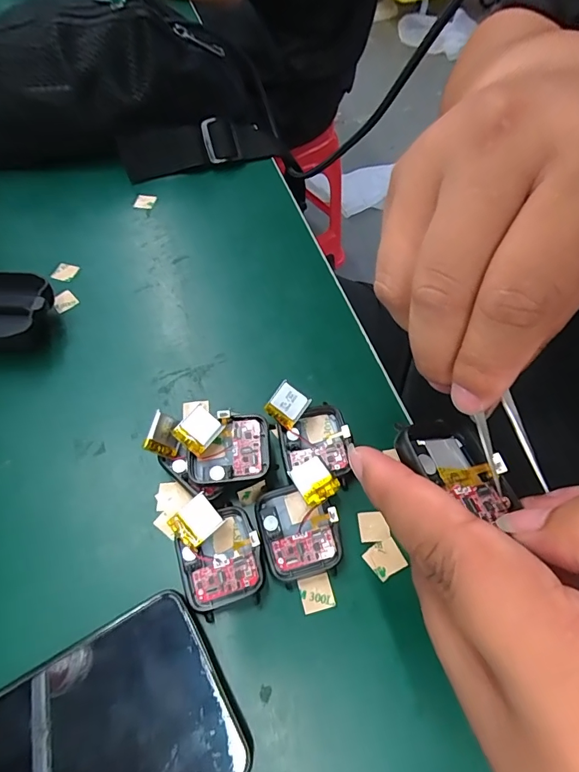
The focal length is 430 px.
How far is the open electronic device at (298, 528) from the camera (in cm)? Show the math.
Edges: (291, 484), (316, 575)
True size ~ 4.7 cm
Size in pixels = sqrt((316 - 291)**2 + (575 - 484)**2) = 94 px
Distance from the camera = focal length * true size / size in pixels = 430 * 4.7 / 94 = 21.5 cm
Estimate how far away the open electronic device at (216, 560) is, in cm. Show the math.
Edges: (219, 511), (258, 602)
True size ~ 4.8 cm
Size in pixels = sqrt((258 - 219)**2 + (602 - 511)**2) = 99 px
Distance from the camera = focal length * true size / size in pixels = 430 * 4.8 / 99 = 20.8 cm
